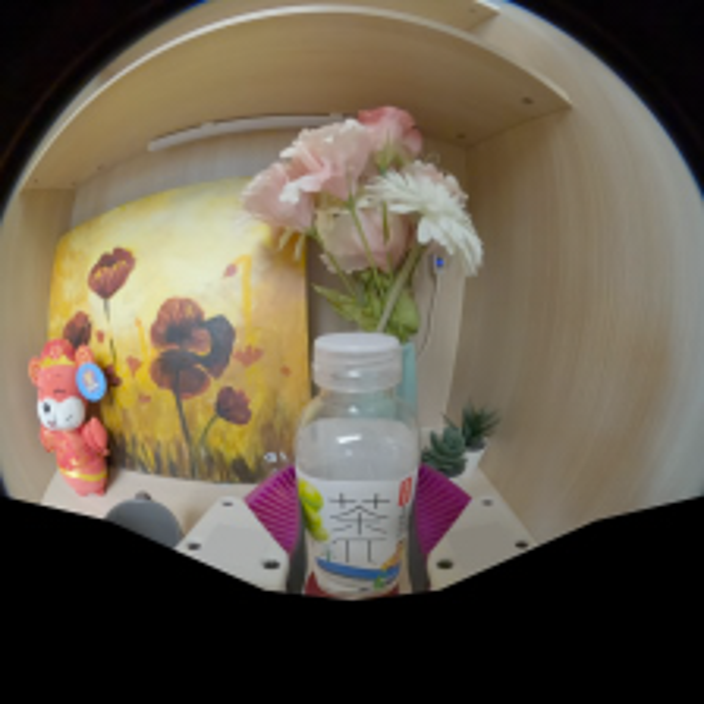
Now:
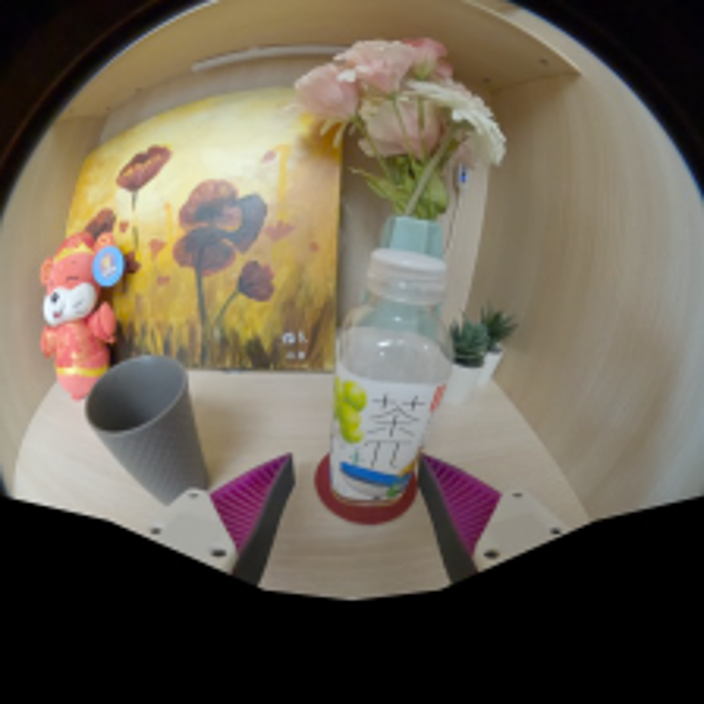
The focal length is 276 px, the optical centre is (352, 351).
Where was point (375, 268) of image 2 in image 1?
moved
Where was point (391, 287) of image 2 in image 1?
moved
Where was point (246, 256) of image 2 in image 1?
[220, 381]
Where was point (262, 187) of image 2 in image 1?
[227, 306]
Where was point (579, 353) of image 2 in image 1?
[561, 451]
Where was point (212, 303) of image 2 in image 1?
[194, 425]
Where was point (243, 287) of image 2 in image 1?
[221, 412]
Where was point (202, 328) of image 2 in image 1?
[188, 446]
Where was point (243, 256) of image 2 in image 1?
[217, 381]
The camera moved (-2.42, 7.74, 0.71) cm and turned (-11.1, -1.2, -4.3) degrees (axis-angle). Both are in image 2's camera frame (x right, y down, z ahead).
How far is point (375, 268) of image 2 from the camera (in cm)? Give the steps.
Match in image 1: it moved, so can't triangulate
Estimated depth ≈ 12.6 cm
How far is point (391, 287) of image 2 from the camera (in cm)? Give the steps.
Match in image 1: it moved, so can't triangulate
Estimated depth ≈ 12.2 cm
